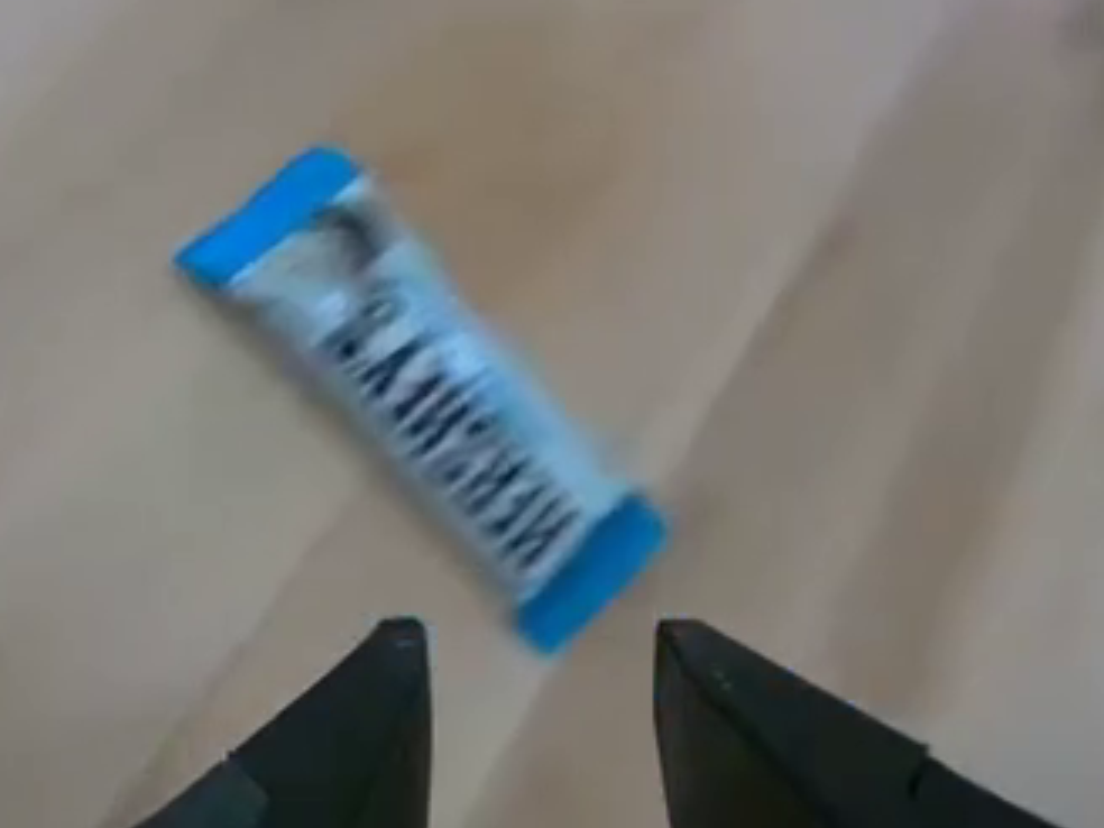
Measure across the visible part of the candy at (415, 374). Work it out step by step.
Real size ≈ 9.2 cm
Endpoints: (251, 197), (620, 595)
Size in the image = √((620 - 251)² + (595 - 197)²) = 543 px
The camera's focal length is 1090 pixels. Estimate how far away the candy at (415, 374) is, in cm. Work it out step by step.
Distance = focal length · real size / size in the image = 1090 · 9.2 / 543 = 18.5 cm
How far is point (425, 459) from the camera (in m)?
0.178
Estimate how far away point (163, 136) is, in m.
0.181
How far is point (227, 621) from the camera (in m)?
0.167
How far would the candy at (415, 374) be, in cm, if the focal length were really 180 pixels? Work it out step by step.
Distance = focal length · real size / size in the image = 180 · 9.2 / 543 = 3.0 cm
